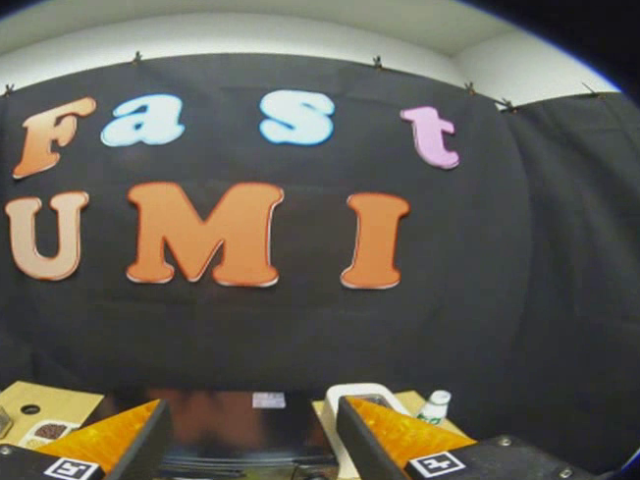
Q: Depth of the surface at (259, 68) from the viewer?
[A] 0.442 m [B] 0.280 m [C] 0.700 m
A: C
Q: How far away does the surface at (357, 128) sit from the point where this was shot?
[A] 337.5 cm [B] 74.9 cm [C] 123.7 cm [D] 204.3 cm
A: B
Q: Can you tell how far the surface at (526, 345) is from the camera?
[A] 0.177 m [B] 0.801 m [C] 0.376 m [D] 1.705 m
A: B
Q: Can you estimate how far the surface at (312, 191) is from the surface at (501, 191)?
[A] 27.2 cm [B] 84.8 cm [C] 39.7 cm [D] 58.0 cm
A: D
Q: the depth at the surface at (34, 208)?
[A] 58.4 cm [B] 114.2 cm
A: A
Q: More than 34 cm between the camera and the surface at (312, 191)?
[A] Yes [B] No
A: A
